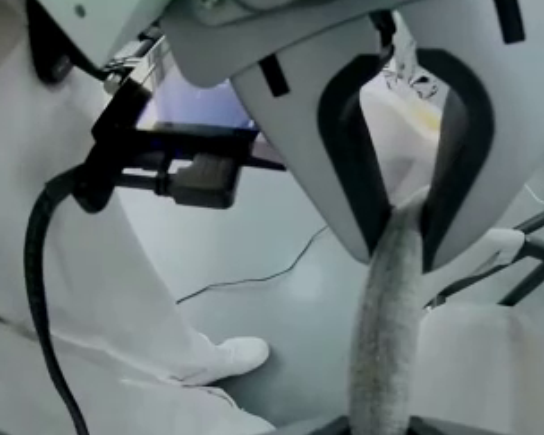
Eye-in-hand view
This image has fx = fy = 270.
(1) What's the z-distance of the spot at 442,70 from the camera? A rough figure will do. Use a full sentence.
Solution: The range from the camera to the spot at 442,70 is 51 mm.
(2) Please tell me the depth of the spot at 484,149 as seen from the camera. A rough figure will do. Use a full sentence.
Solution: The spot at 484,149 lies at roughly 52 mm from the camera.
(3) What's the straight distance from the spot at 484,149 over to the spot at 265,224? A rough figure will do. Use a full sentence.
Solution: Measured point to point, the spot at 484,149 and the spot at 265,224 are 1035 mm apart.
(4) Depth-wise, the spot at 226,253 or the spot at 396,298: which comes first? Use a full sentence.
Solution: Of the spot at 226,253 and the spot at 396,298, the lower depth value goes to the spot at 396,298.
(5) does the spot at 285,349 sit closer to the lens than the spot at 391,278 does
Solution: No.
